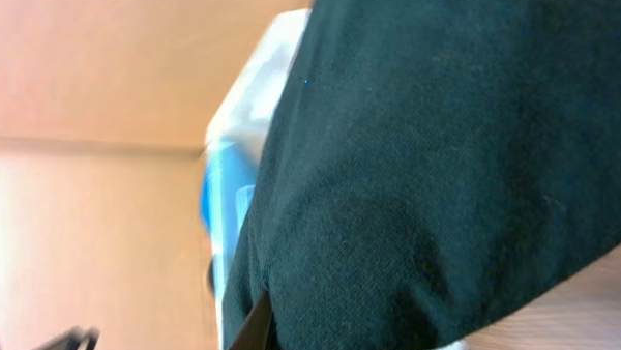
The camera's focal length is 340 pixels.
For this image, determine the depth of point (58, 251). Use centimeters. 70.3 cm
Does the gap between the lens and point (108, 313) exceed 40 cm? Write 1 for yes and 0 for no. 1
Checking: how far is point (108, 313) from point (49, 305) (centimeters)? 11.1 cm
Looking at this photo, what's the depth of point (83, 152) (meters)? 0.769 m
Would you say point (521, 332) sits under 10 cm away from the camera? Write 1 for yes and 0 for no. 0
